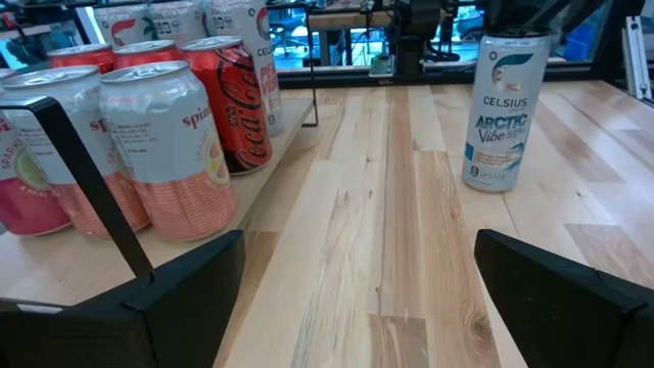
1. Side of the red can at <94, 54> with respect to the end effector: left or right?
left
2. What lateral offset separates the white can at <239, 15> from the gripper's fingertips?
left: 4 inches
3. Camera frame question: should the TCP go up or down to point at the Spindrift can at <514, 51>?
up
4. On which side, left or right, of the fingers is the Spindrift can at <514, 51>?
right
5. How far does the TCP still need to travel forward to reach the level of the white can at <239, 15>?
about 12 inches
